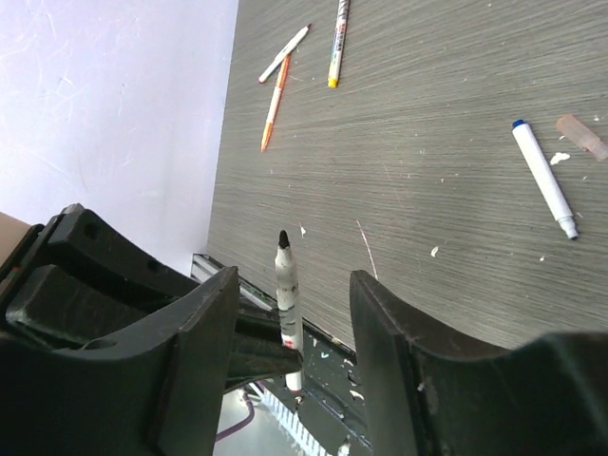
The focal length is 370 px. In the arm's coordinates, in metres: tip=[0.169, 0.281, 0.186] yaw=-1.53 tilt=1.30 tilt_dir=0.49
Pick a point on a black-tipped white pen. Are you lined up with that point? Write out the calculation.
Black-tipped white pen: at (288, 289)
Spot straight below the gripper: (293, 277)
Offset right in the picture ≈ -0.001 m
Offset up in the picture ≈ -0.004 m
Picture right, in the arm's axes = (cos(yaw), sin(yaw)) = (cos(-1.53), sin(-1.53)) = (0.041, -0.999)
Picture up, in the arm's axes = (-sin(yaw), cos(yaw)) = (0.999, 0.041)
Move = offset right × picture right + offset up × picture up = -0.001 × (0.041, -0.999) + (-0.004) × (0.999, 0.041) = (-0.004, 0.001) m
New position = tip + move = (0.169, 0.281) + (-0.004, 0.001) = (0.165, 0.282) m
Distance to move = √((-0.004)² + 0.001²) = 0.004 m
Lined up (within 0.02 m)? 0.004 < 0.02, so yes
